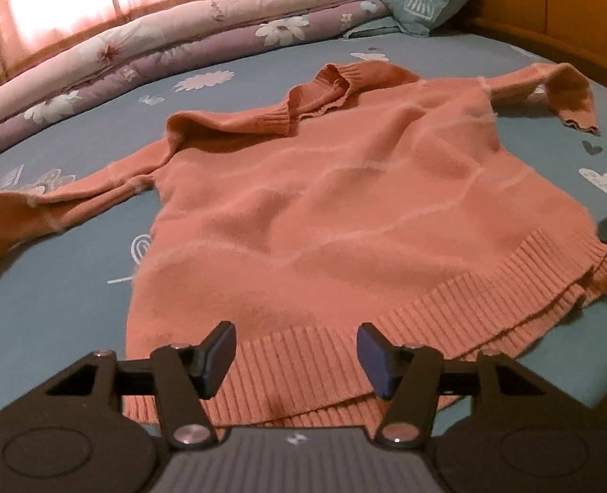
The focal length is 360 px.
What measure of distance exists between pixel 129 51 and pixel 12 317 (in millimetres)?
837

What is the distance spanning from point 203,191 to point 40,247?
0.764 feet

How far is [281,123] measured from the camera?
442 mm

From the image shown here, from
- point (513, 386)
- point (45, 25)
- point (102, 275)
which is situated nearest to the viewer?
point (513, 386)

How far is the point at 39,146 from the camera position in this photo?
672mm

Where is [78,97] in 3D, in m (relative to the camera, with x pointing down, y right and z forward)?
(-0.426, -0.641, 0.798)

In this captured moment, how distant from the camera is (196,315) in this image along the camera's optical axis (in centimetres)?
23.5

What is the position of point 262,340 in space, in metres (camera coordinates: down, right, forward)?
(0.061, -0.027, 0.225)

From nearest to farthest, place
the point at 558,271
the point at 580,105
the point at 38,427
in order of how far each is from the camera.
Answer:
the point at 38,427
the point at 558,271
the point at 580,105

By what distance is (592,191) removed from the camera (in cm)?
30.9

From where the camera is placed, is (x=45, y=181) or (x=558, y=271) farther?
(x=45, y=181)

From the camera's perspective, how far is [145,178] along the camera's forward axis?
0.399m

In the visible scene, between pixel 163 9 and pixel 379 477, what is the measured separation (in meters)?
2.539

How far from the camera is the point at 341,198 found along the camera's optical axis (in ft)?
1.064

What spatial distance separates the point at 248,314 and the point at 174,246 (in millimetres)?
86

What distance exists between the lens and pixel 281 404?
196 mm

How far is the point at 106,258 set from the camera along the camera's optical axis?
321 mm

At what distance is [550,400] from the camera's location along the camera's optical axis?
6.1cm

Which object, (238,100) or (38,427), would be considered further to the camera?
(238,100)

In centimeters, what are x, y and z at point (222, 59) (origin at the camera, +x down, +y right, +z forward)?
(-53.6, -23.0, 89.6)

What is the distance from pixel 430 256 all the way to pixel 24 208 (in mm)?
448

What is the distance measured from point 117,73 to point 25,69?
1.692 m
